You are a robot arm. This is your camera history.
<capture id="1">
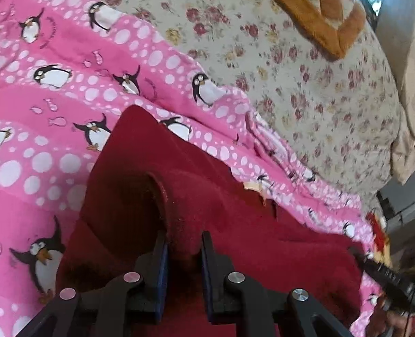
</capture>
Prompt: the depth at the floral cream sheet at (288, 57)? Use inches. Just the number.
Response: 14.4

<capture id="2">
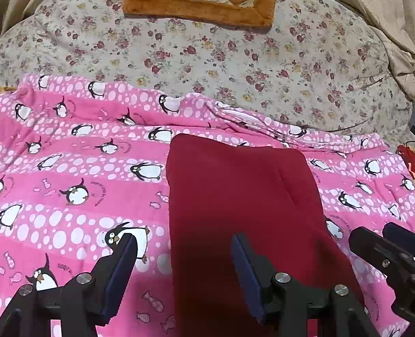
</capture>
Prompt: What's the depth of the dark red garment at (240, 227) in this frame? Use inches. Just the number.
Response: 7.1

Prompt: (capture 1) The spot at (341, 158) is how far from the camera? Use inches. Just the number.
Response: 20.3

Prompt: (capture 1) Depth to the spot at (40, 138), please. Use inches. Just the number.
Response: 5.5

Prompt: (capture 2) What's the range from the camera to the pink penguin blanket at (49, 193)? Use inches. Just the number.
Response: 9.5

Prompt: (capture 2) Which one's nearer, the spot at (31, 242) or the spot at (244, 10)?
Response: spot at (31, 242)

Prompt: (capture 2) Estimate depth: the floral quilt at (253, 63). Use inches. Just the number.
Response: 19.8

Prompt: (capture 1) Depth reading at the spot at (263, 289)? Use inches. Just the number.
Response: 2.7

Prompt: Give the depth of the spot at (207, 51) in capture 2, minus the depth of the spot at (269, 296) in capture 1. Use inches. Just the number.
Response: 16.1

